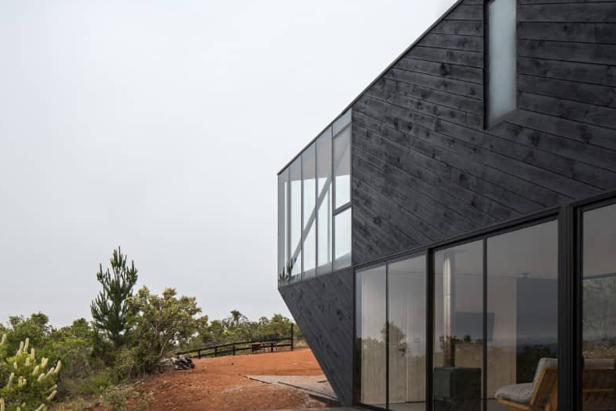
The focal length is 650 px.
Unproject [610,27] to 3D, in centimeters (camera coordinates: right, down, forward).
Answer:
(226, -133, 502)

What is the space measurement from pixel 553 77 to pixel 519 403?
2.88 metres

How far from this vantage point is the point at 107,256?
1806 cm

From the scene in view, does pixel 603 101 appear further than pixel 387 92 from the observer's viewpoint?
No

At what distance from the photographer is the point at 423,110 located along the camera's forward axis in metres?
7.82

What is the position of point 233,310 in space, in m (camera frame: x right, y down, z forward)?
(-4.06, 5.70, 35.36)

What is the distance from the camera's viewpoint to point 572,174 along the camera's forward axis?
5.34 metres

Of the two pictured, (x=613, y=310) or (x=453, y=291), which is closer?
(x=613, y=310)

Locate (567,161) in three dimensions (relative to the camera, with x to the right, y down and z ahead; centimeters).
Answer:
(210, -36, 540)

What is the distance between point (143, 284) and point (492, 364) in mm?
14542

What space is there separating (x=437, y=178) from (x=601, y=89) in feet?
8.36

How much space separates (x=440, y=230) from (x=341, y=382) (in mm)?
3925

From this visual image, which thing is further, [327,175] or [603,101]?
[327,175]

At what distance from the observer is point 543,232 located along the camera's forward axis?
18.9 feet

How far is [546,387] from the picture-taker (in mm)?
5565

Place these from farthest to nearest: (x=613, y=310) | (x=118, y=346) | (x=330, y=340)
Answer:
(x=118, y=346) → (x=330, y=340) → (x=613, y=310)

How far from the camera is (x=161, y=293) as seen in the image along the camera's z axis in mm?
19318

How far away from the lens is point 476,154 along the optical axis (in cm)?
665

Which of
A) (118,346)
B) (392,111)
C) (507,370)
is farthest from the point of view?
(118,346)

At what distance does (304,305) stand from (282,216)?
7.89ft

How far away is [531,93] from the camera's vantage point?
5.84m

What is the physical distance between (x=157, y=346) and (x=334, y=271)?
900 centimetres

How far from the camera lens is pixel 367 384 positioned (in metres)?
9.28
